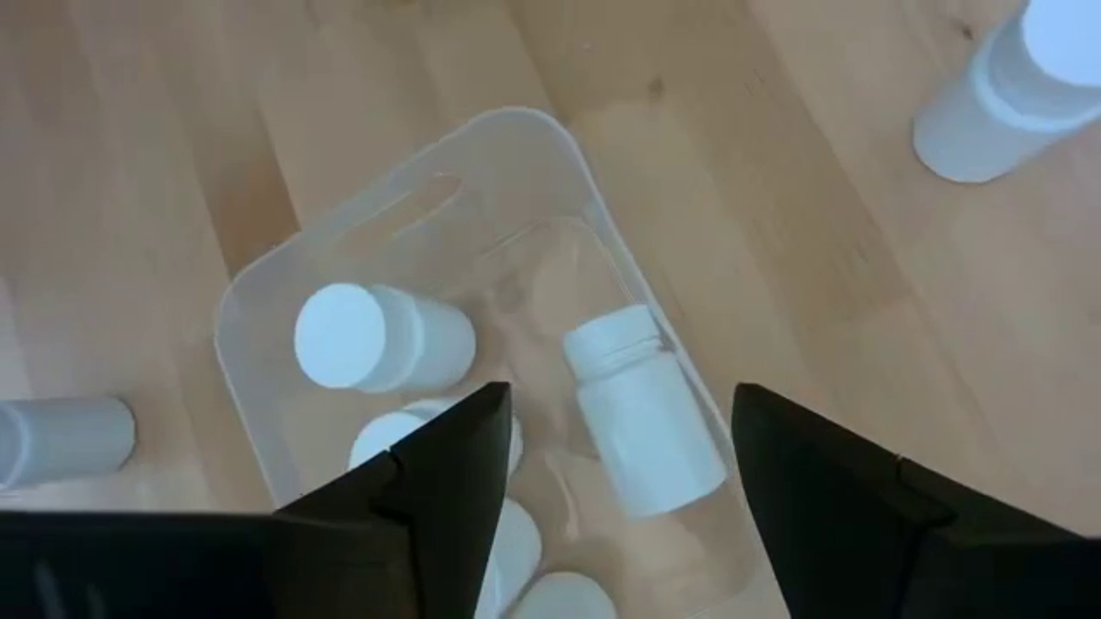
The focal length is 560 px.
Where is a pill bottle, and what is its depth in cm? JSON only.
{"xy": [640, 413], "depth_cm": 19.4}
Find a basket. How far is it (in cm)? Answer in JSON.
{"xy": [277, 293], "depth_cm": 19.0}
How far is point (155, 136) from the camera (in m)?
0.303
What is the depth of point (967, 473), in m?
0.206
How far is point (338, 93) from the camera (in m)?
0.282
